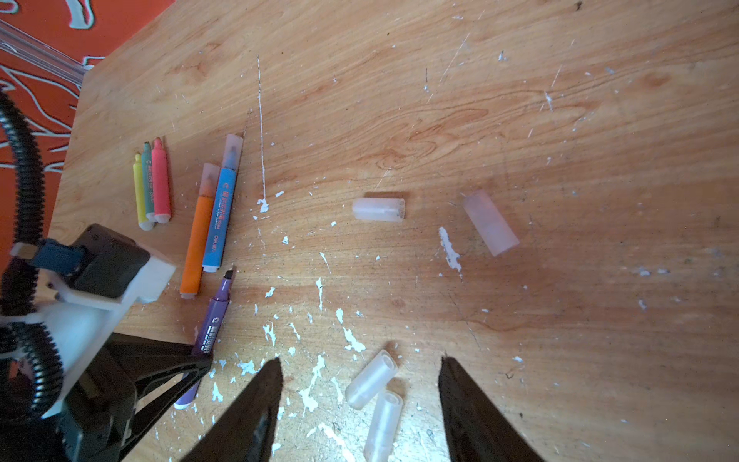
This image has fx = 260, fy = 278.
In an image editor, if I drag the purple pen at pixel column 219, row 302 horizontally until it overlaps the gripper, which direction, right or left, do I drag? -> Right.
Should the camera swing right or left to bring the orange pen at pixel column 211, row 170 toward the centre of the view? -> Left.
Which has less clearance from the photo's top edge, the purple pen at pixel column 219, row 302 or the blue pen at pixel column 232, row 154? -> The blue pen.
